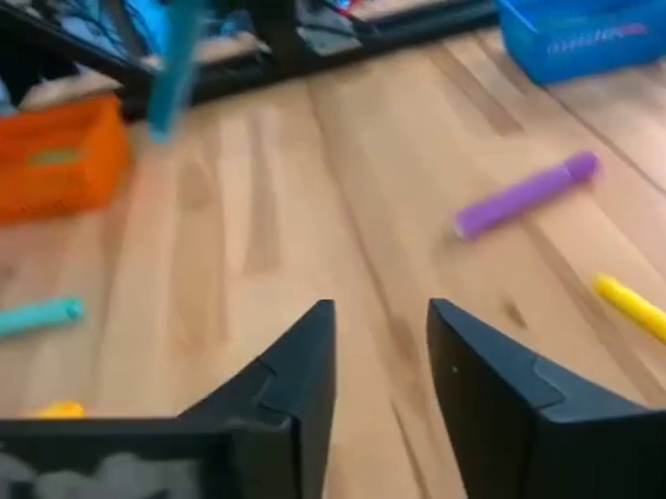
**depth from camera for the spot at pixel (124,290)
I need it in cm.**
34.1cm

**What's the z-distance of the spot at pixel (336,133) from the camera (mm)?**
430mm

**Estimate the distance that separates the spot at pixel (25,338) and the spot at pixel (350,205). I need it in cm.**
25.4cm

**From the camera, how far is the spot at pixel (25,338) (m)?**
0.326m

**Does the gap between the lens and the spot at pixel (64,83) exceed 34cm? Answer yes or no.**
yes

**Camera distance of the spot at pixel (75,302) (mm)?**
325mm

